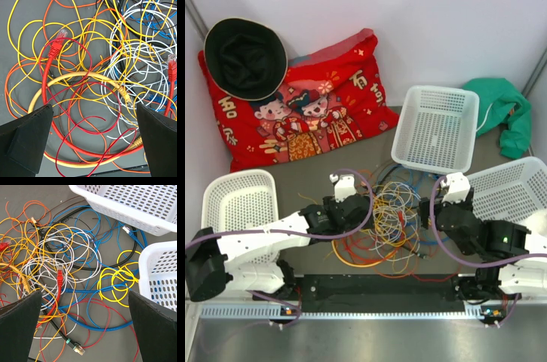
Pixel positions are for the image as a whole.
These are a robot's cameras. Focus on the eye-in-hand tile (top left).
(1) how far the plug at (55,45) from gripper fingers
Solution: 10.8 cm
